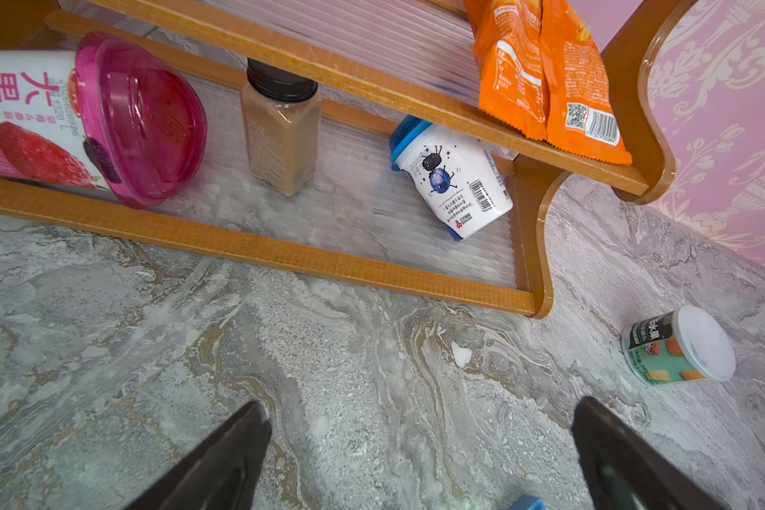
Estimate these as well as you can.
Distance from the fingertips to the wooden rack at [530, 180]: 0.31 meters.
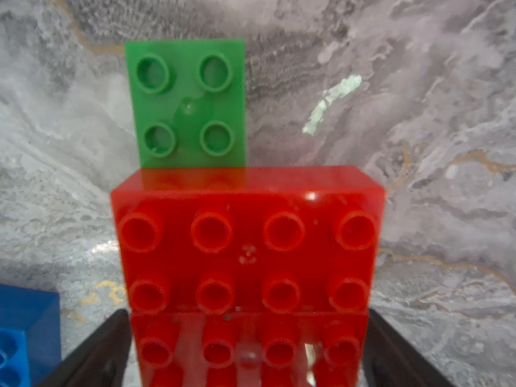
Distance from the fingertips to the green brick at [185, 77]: 0.08 meters.
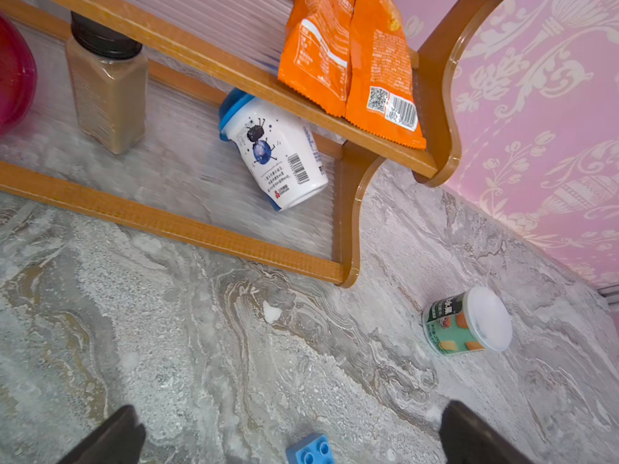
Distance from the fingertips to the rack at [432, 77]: 0.29 meters.
